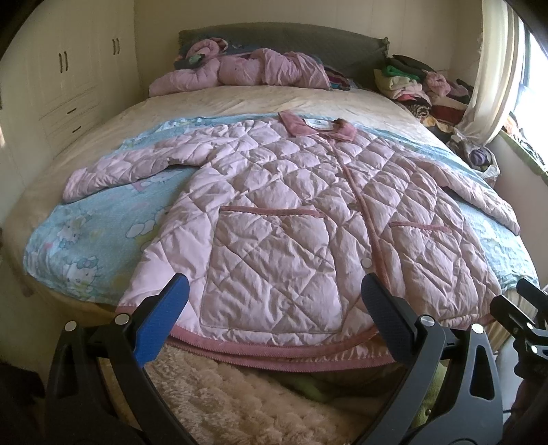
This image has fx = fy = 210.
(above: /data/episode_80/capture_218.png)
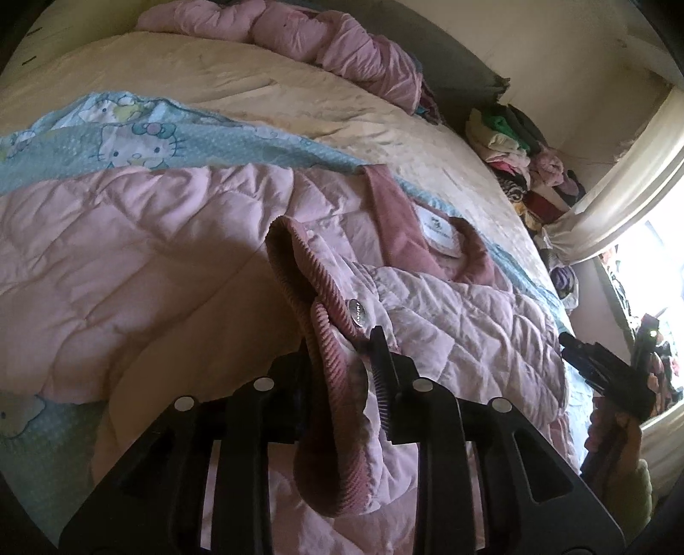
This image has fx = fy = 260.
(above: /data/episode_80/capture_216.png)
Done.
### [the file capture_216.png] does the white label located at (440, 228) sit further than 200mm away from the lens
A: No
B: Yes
B

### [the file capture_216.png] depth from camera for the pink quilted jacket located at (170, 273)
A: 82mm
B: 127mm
B

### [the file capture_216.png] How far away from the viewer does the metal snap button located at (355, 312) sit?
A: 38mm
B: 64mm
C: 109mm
C

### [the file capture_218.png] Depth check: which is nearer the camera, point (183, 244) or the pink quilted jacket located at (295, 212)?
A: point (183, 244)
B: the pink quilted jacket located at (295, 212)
A

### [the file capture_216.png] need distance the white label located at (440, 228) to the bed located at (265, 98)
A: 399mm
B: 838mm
A

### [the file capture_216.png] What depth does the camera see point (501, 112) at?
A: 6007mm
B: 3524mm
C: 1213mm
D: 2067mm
C

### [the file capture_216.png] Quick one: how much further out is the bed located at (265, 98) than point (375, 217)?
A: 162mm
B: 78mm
A

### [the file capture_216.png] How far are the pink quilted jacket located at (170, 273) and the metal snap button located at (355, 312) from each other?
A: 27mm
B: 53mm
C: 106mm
C

